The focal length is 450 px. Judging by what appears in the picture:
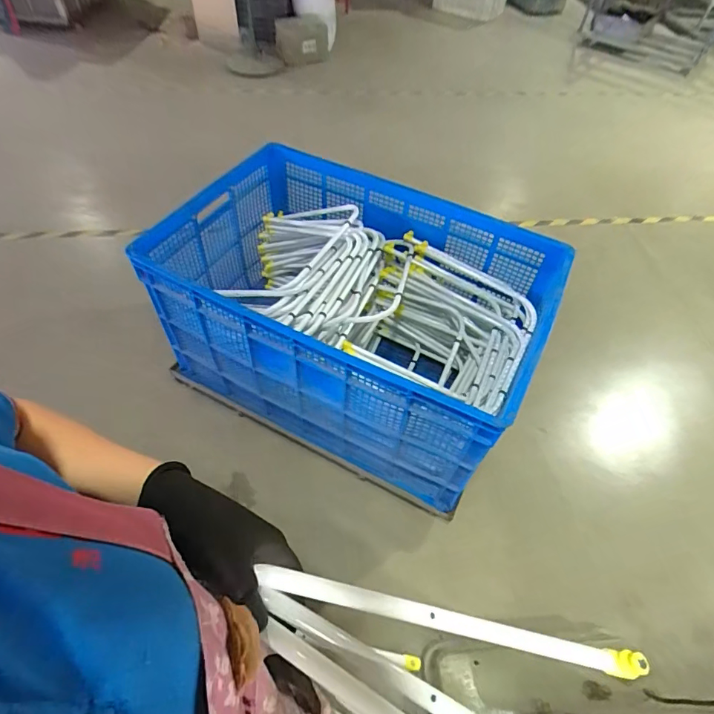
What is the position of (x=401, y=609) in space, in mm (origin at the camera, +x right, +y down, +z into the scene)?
(37, 210, 370)

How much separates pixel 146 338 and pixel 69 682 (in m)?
1.957

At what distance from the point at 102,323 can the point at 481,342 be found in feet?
5.368

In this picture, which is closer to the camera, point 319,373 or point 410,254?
point 319,373

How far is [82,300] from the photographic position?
2.035 m

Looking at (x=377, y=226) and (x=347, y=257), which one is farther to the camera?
(x=377, y=226)

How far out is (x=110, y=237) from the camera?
2.012 meters

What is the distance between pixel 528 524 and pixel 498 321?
66.7 cm

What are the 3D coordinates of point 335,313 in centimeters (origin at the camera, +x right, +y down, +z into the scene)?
(-5.8, -12.1, 124.7)

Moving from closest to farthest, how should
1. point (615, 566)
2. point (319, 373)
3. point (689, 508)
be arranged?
1. point (319, 373)
2. point (615, 566)
3. point (689, 508)

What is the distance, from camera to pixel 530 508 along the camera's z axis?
1.467m

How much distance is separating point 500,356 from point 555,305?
0.259m

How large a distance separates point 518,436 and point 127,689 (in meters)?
1.496

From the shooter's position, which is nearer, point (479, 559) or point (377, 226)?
point (479, 559)

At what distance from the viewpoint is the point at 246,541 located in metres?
0.350

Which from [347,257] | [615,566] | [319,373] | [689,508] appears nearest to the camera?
[319,373]

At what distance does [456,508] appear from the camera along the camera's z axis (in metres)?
1.319

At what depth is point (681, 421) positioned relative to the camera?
172.7 centimetres

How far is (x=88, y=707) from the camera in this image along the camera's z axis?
0.169 meters

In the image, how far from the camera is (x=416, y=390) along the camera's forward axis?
0.968 metres

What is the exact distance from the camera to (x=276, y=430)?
1.571m

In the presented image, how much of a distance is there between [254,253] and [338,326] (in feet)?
1.854

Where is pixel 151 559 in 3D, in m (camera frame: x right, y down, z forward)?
(-0.105, 0.103, 0.230)
